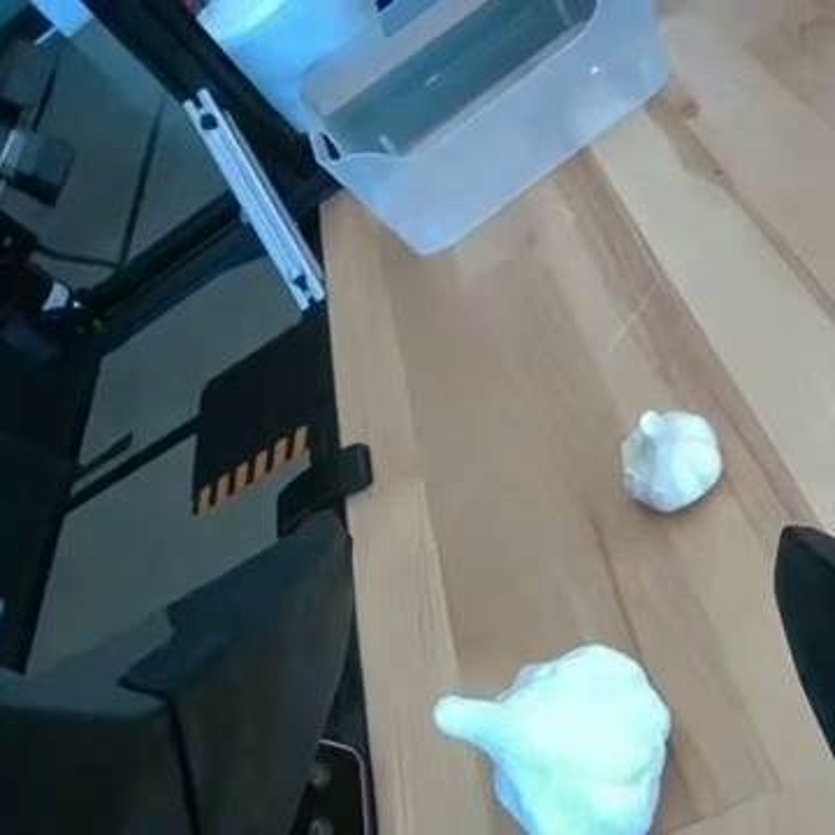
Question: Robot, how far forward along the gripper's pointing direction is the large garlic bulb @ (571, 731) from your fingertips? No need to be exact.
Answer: about 65 mm

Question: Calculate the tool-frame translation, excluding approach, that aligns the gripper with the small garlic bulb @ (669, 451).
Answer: right: 46 mm, then down: 45 mm

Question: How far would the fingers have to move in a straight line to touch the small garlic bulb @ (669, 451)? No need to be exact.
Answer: about 158 mm

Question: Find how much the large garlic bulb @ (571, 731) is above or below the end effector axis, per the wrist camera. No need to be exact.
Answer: down: 94 mm

